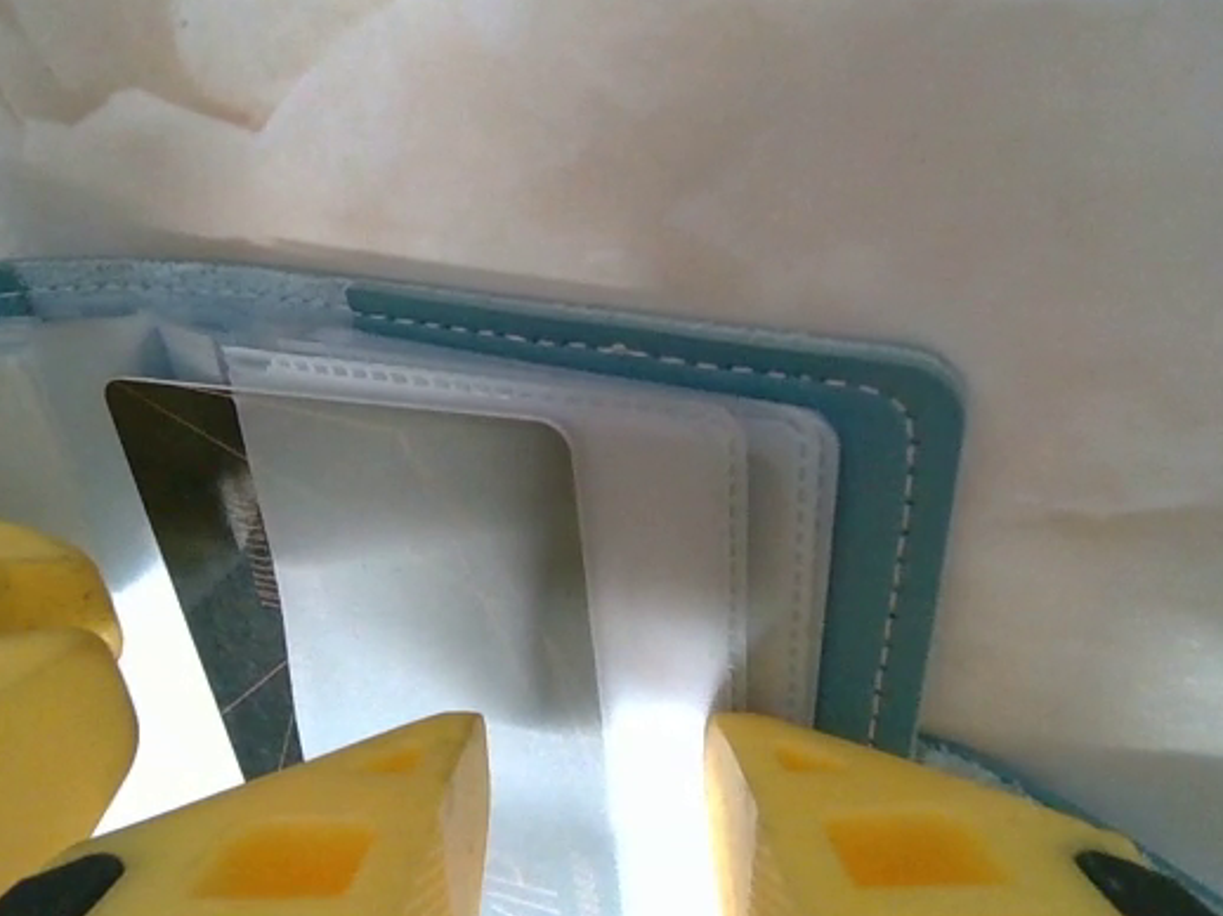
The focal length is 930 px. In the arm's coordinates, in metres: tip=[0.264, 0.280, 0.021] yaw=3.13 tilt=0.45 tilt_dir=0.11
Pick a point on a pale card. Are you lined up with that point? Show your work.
Pale card: at (430, 563)
Where the gripper would land: (623, 718)
Error right in the image ~ -0.021 m
Error up in the image ~ 0.015 m
Image right, in the arm's axes = (cos(yaw), sin(yaw)) = (cos(3.13), sin(3.13)) = (-1.000, 0.012)
Image up, in the arm's axes = (-sin(yaw), cos(yaw)) = (-0.012, -1.000)
Move = error right * image right + error up * image up = -0.021 * (-1.000, 0.012) + 0.015 * (-0.012, -1.000) = (0.021, -0.015) m
New position = tip + move = (0.264, 0.280) + (0.021, -0.015) = (0.285, 0.265) m
Length of the move = sqrt(0.021**2 + (-0.015)**2) = 0.026 m
Lined up (within 0.02 m)? 0.026 >= 0.02, so no
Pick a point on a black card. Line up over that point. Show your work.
Black card: at (192, 515)
Where the gripper would land: (623, 718)
Error right in the image ~ -0.054 m
Error up in the image ~ 0.011 m
Image right, in the arm's axes = (cos(yaw), sin(yaw)) = (cos(3.13), sin(3.13)) = (-1.000, 0.012)
Image up, in the arm's axes = (-sin(yaw), cos(yaw)) = (-0.012, -1.000)
Move = error right * image right + error up * image up = -0.054 * (-1.000, 0.012) + 0.011 * (-0.012, -1.000) = (0.054, -0.012) m
New position = tip + move = (0.264, 0.280) + (0.054, -0.012) = (0.318, 0.268) m
Length of the move = sqrt(0.054**2 + (-0.012)**2) = 0.055 m
Lined up to begin with (within 0.02 m)? 0.055 >= 0.02, so no
